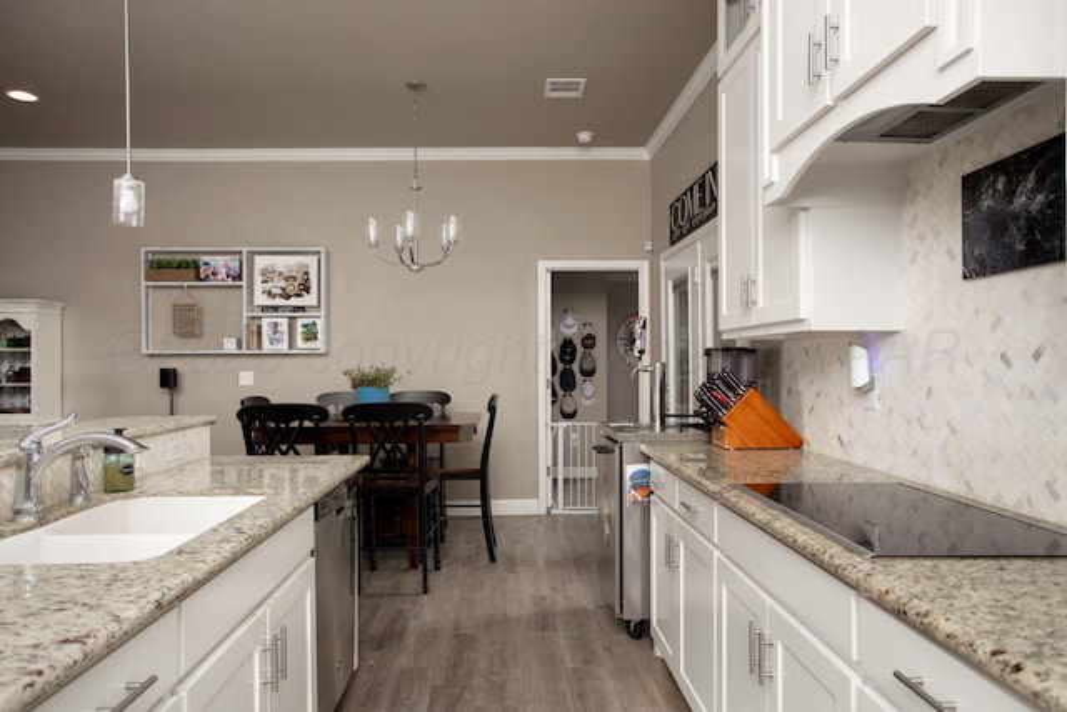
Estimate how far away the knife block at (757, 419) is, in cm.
252.7
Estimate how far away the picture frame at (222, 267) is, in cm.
525.8
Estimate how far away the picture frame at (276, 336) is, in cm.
525.4
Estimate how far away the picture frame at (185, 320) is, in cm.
526.2
